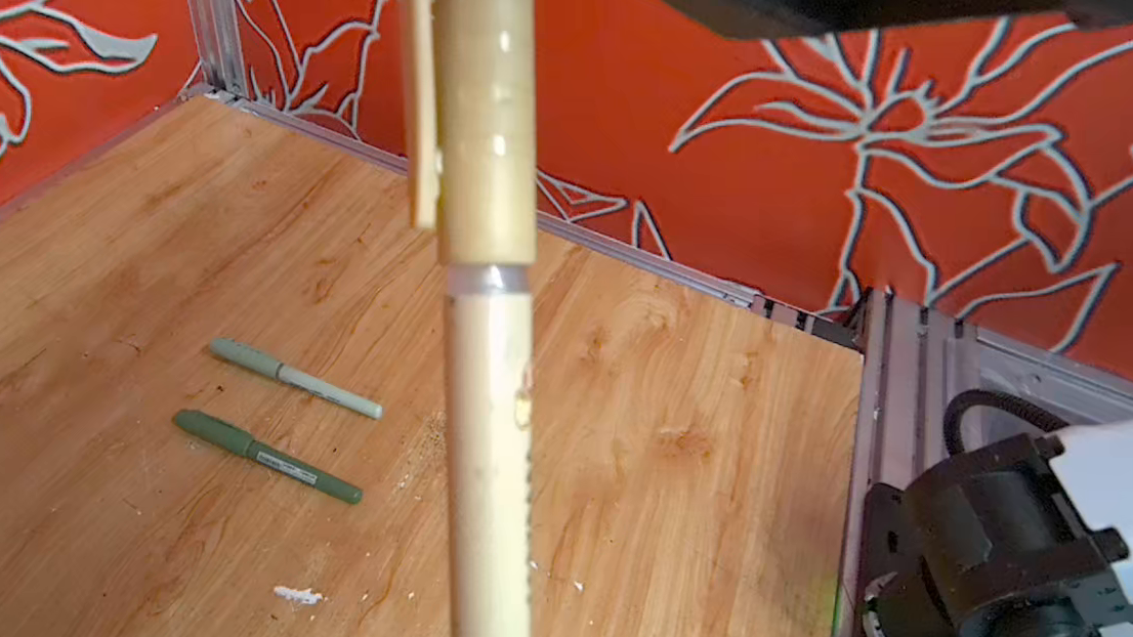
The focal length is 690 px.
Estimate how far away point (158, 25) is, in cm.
73.7
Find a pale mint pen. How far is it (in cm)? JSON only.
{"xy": [235, 352], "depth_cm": 51.6}
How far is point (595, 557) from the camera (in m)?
0.439
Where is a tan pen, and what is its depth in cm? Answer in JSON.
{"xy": [474, 168], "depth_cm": 7.5}
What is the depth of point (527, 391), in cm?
8.5
